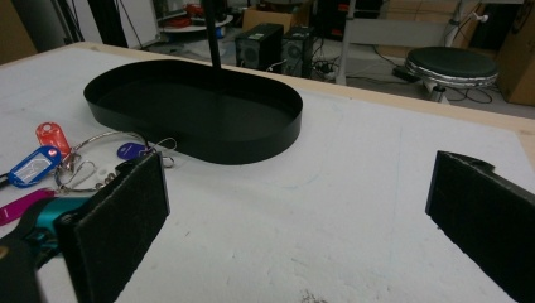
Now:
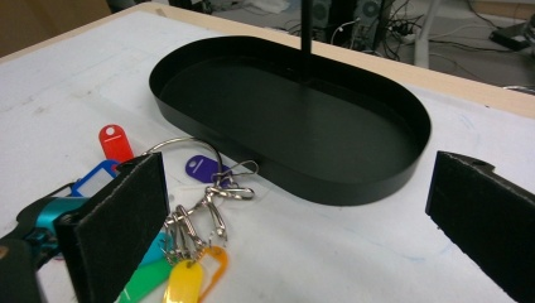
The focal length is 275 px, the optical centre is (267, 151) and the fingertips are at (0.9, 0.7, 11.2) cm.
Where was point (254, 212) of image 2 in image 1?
[173, 175]
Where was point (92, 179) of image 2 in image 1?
[30, 163]
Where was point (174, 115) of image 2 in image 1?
[109, 116]
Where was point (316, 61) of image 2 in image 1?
[226, 74]
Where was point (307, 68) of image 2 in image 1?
[220, 80]
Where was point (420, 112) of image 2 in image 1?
[297, 99]
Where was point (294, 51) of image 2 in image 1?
[208, 67]
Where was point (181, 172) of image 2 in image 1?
[113, 156]
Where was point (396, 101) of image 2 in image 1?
[285, 96]
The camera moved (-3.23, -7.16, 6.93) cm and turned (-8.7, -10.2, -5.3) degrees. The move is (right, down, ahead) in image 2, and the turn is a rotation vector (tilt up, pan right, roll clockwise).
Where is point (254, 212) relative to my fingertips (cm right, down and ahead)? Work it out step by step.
Same point in image 1: (173, 175)
Lens distortion: small
Without the rotation = (173, 175) rotated by (8.7, 10.2, 5.3) degrees = (225, 127)
Parallax in y = 127 - 212 = -85 px
Pixels from centre = 127 - 151 = -24 px
Depth = (focal length · move down - pixels from centre · move ahead) / parallax = (275 · (-7.16) - (-24) · 6.93) / (-85) = (-1969 - (-166.32)) / (-85) = -1802.68 / (-85) = 21.2 cm
Right of the camera = (x - centre x) · depth / focal length = (254 - 267) · 21.2 / 275 = -1.0 cm
Down from the camera = (y - centre y) · depth / focal length = (212 - 151) · 21.2 / 275 = 4.7 cm
Offset = (right, down, depth) - fingertips = (-1.0, 4.7, 21.2) - (0.9, 0.7, 11.2) = (-1.9, 4.0, 10.0) cm
Would the fingertips close on that exact spot? no
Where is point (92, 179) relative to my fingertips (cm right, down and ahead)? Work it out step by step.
Same point in image 1: (30, 163)
Lens distortion: small
Without the rotation = (30, 163) rotated by (8.7, 10.2, 5.3) degrees = (105, 105)
Parallax in y = 105 - 179 = -74 px
Pixels from centre = 105 - 151 = -46 px
Depth = (focal length · move down - pixels from centre · move ahead) / parallax = (275 · (-7.16) - (-46) · 6.93) / (-74) = (-1969 - (-318.78)) / (-74) = -1650.22 / (-74) = 22.3 cm
Right of the camera ≈ -14.3 cm
Down from the camera ≈ 2.4 cm
Offset = (right, down, depth) - fingertips = (-14.3, 2.4, 22.3) - (0.9, 0.7, 11.2) = (-15.2, 1.7, 11.1) cm
Would the fingertips close on that exact spot? no
